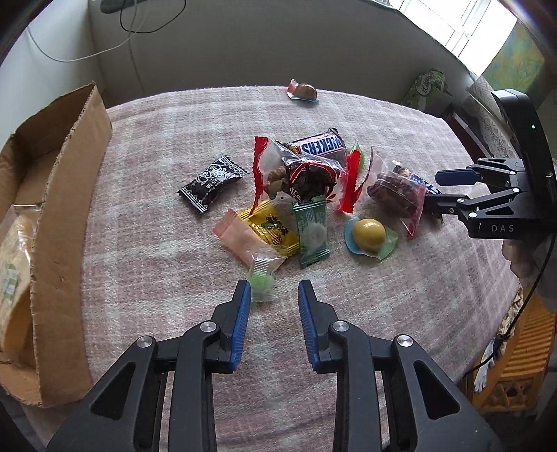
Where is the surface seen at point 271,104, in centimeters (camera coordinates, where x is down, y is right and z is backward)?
(-14.3, -0.3, -21.2)

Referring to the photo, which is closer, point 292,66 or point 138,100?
point 138,100

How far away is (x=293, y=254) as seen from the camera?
150 mm

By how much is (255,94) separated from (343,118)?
111mm

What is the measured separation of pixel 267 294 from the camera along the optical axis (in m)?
0.134

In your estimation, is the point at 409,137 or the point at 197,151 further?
the point at 409,137

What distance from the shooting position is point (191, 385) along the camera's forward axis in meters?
0.043

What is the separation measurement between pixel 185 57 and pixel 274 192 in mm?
566

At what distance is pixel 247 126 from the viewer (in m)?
0.192

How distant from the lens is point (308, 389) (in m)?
0.112

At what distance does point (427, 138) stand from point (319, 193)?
0.954 ft

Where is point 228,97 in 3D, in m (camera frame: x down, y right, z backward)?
(-0.153, -0.053, -0.207)

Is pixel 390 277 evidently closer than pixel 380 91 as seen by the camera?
Yes

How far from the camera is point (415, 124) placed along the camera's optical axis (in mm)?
274

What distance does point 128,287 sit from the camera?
0.389 ft

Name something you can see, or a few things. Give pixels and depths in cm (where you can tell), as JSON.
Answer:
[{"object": "yellow ball candy", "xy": [370, 233], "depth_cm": 15.0}, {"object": "cardboard box", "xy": [66, 222]}, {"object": "black sachet", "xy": [211, 182], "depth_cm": 14.9}, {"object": "clear-wrapped green candy", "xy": [262, 274]}]

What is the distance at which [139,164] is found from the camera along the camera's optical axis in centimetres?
15.5

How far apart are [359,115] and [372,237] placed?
18.7cm
